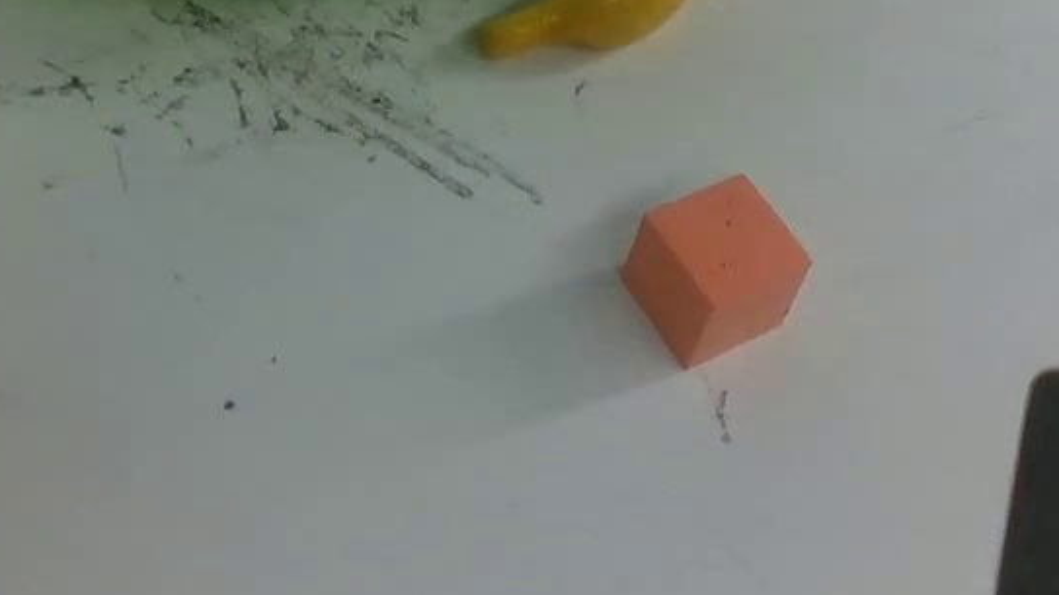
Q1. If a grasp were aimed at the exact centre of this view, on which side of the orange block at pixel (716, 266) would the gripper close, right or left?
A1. left

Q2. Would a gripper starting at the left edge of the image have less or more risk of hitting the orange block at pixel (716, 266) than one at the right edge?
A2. less

